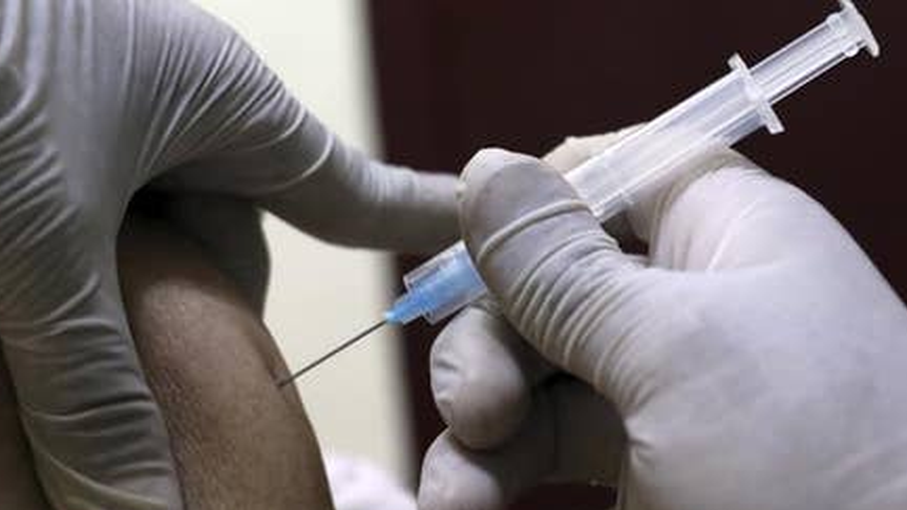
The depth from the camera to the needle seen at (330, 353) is 33.8 centimetres.
